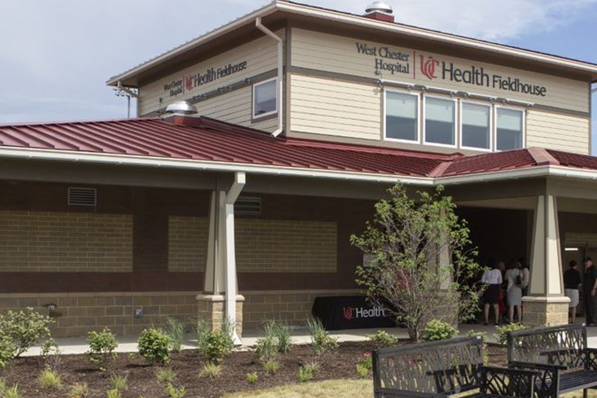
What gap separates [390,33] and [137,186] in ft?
27.0

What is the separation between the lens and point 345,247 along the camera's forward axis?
21.1 metres

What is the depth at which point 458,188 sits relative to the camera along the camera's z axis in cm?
1849

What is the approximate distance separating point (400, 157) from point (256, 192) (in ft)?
14.8

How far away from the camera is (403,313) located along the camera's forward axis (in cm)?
1717

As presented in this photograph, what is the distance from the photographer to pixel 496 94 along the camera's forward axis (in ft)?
79.0

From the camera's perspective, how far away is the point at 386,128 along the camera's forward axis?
72.3 feet

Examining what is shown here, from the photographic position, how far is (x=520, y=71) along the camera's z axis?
2459 centimetres

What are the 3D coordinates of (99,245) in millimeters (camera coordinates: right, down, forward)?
(-4101, 969, 17931)

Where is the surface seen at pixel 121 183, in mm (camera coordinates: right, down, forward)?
(-3095, -254, 15327)

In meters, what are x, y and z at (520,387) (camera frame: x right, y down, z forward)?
(2.19, 1.85, 8.35)

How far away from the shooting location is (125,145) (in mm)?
15595

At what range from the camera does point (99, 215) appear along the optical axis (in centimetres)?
1796

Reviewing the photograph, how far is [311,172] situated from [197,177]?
7.13 ft

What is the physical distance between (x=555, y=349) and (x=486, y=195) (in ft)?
26.9

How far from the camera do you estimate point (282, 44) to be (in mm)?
20723

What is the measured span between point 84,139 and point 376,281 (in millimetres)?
7055

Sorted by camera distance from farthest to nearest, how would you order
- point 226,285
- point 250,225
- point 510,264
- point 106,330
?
point 510,264 → point 250,225 → point 226,285 → point 106,330

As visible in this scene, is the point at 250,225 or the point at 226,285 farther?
the point at 250,225

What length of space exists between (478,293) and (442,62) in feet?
30.3

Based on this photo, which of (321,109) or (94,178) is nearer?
(94,178)

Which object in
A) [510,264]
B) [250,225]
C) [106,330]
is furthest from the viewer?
[510,264]

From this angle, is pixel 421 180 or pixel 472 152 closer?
pixel 421 180
